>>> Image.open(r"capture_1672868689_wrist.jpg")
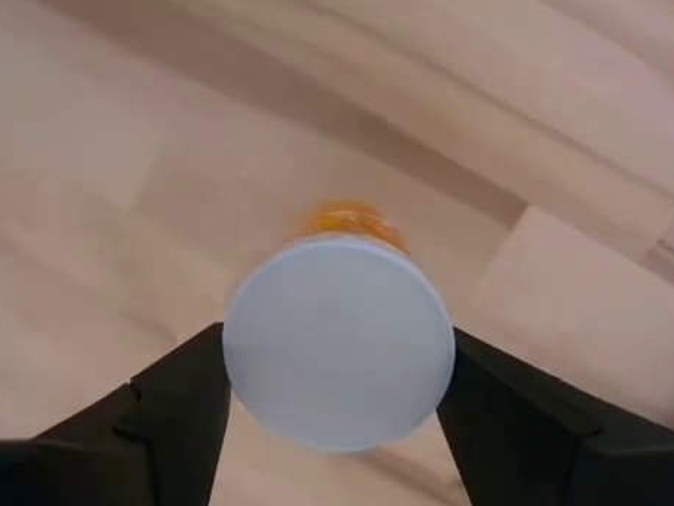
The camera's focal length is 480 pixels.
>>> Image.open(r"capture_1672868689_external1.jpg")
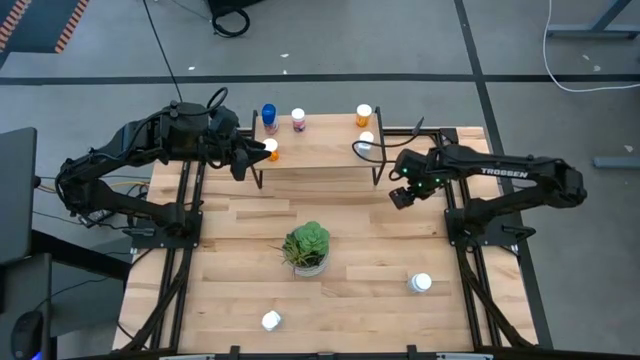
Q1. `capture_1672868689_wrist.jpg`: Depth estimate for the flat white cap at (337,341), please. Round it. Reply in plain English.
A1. I'd estimate 4 inches.

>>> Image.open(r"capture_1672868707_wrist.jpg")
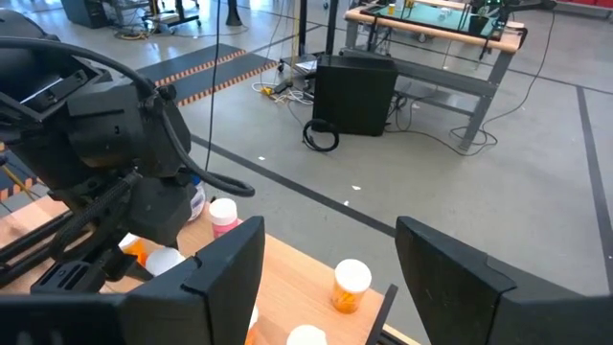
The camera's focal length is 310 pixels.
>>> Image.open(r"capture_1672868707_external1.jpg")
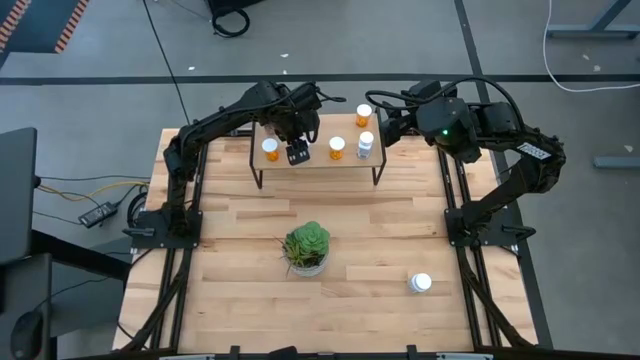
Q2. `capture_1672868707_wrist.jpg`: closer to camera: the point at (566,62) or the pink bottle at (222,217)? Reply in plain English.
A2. The pink bottle at (222,217) is nearer the lens.

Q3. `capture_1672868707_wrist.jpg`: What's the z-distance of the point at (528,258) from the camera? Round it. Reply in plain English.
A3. I'd estimate 68 inches.

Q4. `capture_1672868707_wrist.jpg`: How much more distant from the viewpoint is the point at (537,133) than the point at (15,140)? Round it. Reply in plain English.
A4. 101 inches behind.

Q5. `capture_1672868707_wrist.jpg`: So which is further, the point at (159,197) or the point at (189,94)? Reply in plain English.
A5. It's the point at (189,94).

